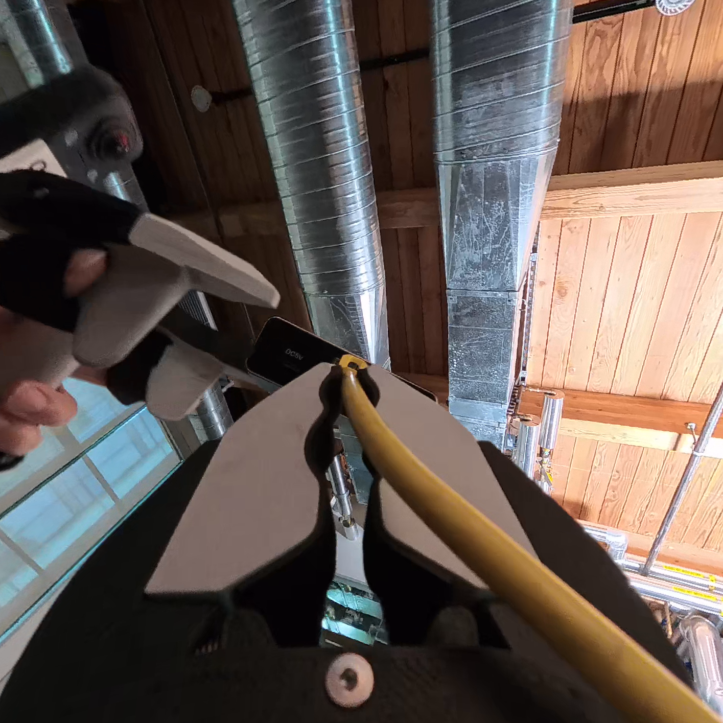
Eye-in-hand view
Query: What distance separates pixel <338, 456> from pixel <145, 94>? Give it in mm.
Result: 2694 mm
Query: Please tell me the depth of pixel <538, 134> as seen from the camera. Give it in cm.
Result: 155.9 cm
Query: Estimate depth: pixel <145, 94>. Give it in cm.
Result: 278.6 cm
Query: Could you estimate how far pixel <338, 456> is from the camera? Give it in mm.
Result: 2896 mm
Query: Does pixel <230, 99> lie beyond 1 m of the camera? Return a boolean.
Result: True
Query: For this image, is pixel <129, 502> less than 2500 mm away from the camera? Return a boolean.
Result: False
